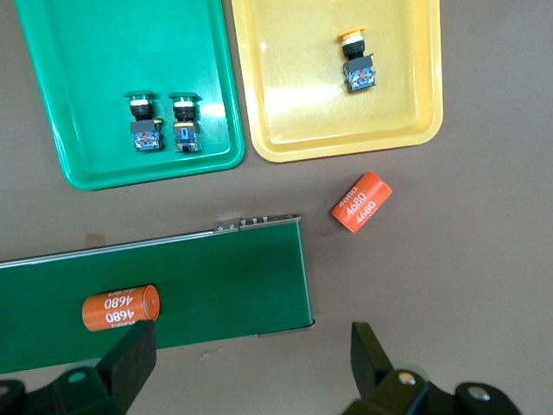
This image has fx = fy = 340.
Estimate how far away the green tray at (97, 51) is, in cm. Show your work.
Actual size ≈ 25.1 cm
Opposite edges: (42, 97), (231, 66)
Size in pixels = sqrt((231 - 42)^2 + (97 - 66)^2) = 192 px
Distance from the camera = focal length * actual size / size in pixels = 340 * 25.1 / 192 = 44.4 cm
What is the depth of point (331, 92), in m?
0.470
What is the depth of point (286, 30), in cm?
45.1
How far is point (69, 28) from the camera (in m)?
0.440
